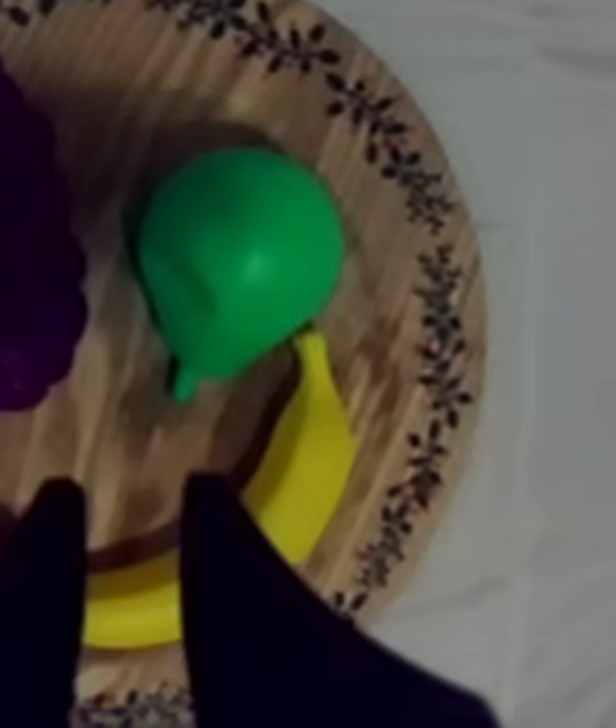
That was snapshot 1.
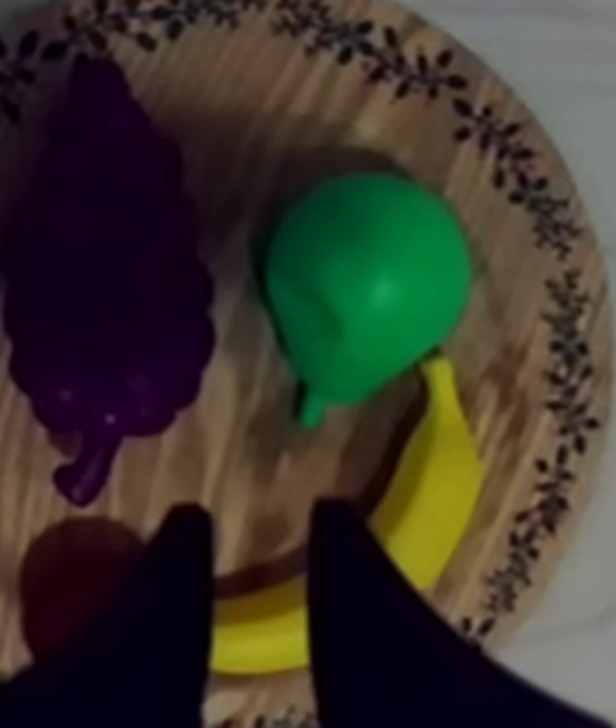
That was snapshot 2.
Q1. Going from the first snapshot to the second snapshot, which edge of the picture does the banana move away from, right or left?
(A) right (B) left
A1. (B)

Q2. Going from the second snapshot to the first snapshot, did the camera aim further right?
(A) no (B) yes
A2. (B)

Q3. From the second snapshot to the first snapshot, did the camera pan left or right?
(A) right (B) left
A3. (A)

